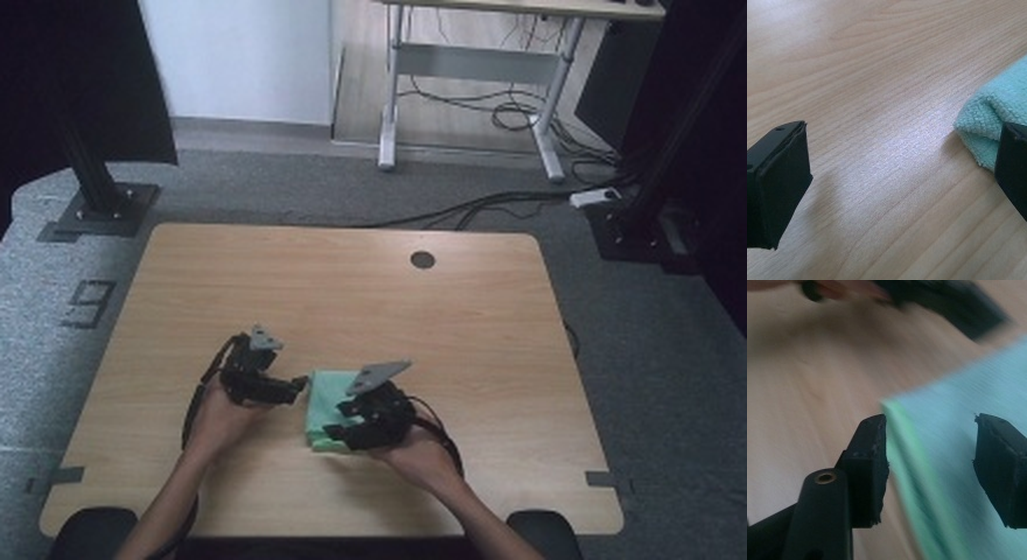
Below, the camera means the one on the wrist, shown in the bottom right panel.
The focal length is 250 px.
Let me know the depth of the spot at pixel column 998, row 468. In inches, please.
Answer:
Approximately 3.2 inches.
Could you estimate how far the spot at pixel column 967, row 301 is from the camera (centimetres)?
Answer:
Maybe 12.7 centimetres.
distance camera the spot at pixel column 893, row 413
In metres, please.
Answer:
Estimated at 0.174 metres.
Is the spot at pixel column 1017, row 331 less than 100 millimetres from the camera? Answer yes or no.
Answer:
No
